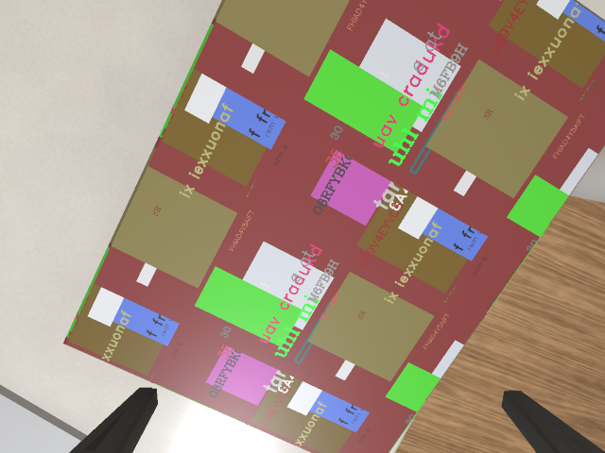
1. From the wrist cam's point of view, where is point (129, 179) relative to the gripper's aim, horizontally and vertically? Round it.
5 centimetres left and 6 centimetres up.
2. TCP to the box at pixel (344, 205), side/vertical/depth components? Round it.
The fingertips need to go 0 centimetres right, 5 centimetres up and 1 centimetre back.
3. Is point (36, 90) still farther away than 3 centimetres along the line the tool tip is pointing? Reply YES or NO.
NO
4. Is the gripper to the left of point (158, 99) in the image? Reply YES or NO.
NO
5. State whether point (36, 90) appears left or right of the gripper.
Going by the photo, left.
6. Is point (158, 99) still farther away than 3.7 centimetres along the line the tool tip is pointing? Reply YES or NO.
NO
